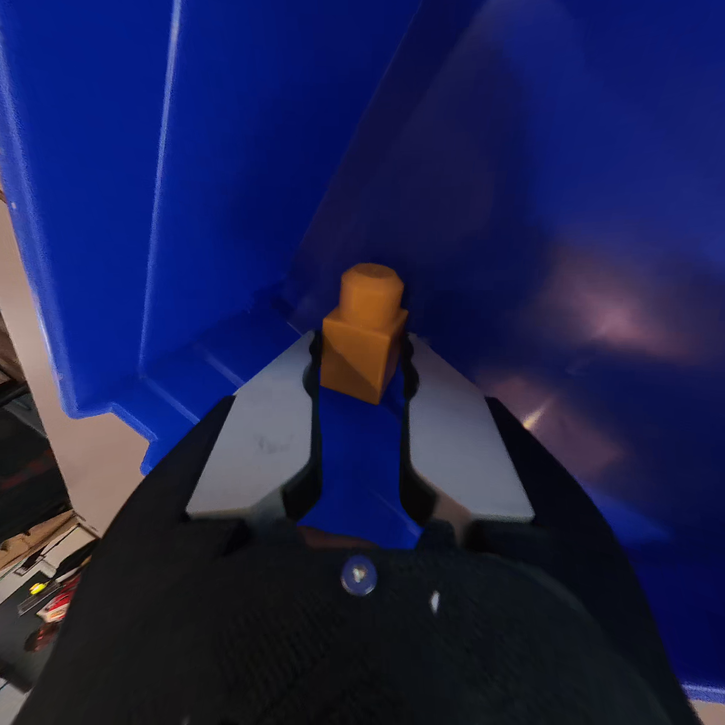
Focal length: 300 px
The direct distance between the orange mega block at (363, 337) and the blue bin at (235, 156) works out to 7.4cm.
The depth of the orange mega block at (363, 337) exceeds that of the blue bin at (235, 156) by 4.5cm.
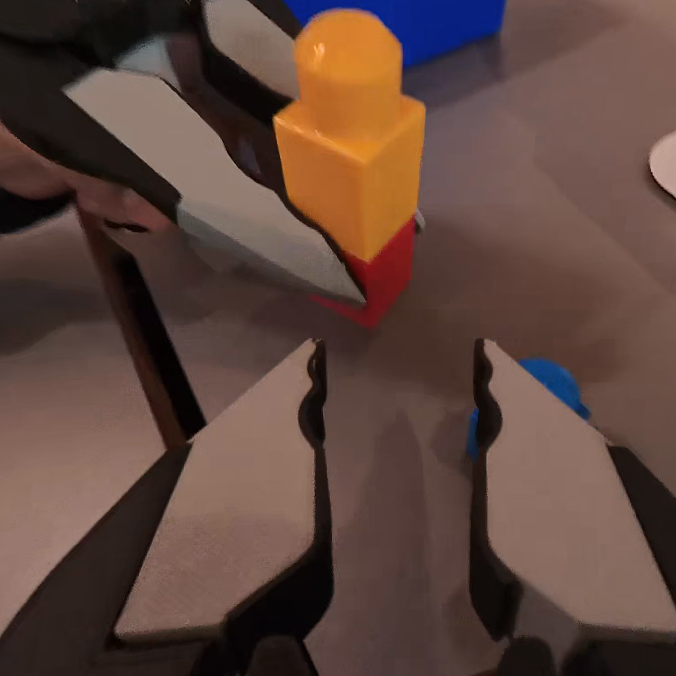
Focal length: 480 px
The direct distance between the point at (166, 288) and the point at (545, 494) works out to 24.9cm.
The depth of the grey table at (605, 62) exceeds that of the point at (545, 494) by 25.0cm.
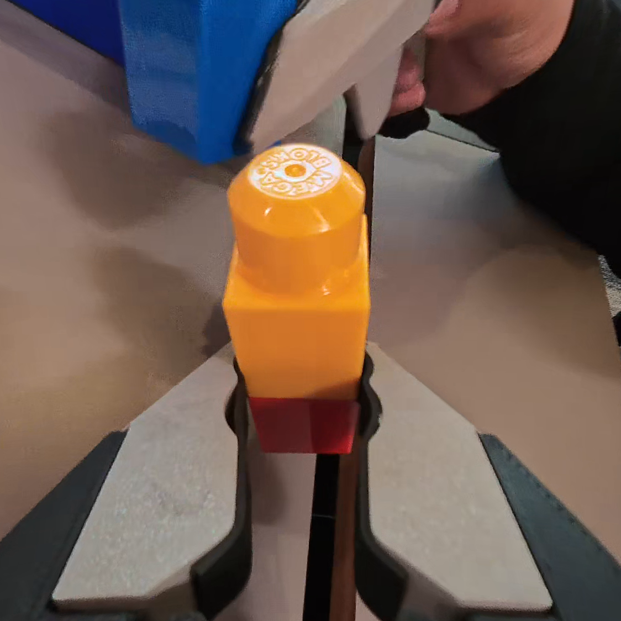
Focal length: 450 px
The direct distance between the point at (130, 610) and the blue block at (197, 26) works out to 11.7cm.
